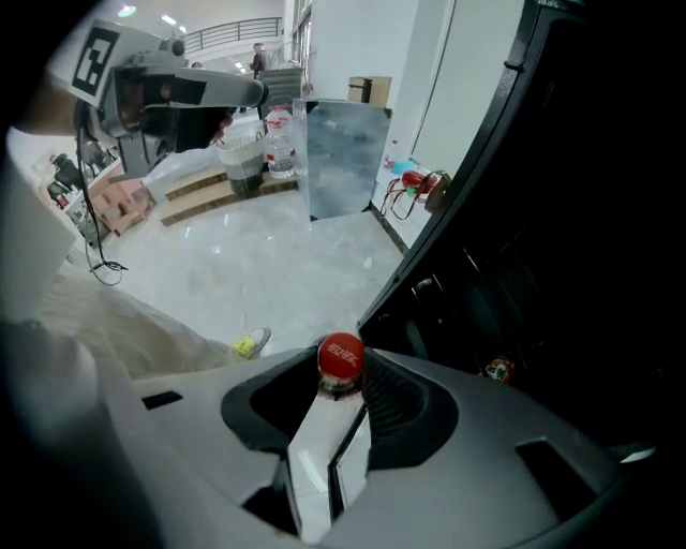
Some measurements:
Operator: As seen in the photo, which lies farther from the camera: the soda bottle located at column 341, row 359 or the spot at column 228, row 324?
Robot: Probably the spot at column 228, row 324.
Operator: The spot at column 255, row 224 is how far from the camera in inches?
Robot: Maybe 47 inches.
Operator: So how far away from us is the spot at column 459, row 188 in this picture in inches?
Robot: Somewhere near 7 inches.
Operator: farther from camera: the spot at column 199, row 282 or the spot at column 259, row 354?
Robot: It would be the spot at column 199, row 282.
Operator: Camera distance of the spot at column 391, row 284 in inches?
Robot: I'd estimate 16 inches.
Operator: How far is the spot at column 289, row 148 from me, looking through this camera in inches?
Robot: It's about 48 inches away.
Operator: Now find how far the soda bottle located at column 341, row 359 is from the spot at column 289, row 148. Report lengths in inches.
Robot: roughly 67 inches
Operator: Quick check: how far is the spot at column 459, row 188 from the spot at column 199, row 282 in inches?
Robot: About 52 inches.
